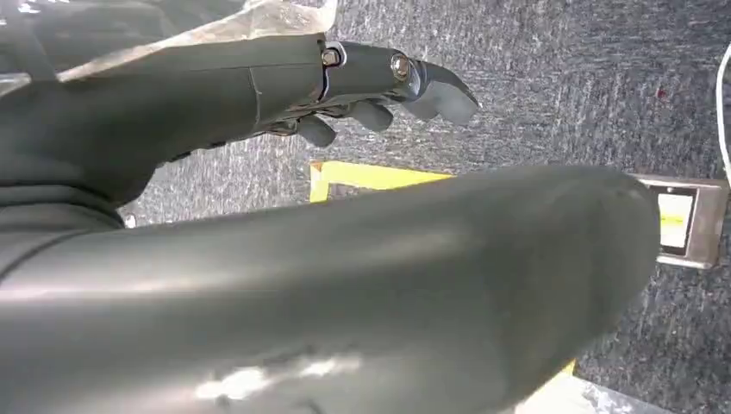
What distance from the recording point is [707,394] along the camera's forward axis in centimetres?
48.3

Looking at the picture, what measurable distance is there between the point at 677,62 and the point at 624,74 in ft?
0.190

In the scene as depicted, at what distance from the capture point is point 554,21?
0.542 metres

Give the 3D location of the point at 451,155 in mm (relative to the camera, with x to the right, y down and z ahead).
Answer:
(135, -92, 635)

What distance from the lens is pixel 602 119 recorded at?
52.0 cm

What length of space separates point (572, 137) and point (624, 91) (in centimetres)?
8.6

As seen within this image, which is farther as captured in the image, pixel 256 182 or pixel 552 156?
pixel 256 182

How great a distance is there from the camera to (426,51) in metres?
0.645

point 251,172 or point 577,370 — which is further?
point 251,172

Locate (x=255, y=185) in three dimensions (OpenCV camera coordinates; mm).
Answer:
(-275, -55, 869)

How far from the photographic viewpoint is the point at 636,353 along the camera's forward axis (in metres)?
0.516

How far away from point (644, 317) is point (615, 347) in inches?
2.30

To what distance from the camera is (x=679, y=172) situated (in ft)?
1.581

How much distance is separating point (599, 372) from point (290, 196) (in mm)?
646

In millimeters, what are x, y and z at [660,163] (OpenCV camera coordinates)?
(387, -62, 490)

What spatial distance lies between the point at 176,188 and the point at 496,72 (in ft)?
2.865

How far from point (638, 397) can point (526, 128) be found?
0.419 m

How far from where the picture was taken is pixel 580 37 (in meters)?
0.527

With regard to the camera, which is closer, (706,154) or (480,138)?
(706,154)

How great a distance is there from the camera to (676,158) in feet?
1.582

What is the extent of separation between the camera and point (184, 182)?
0.999 meters
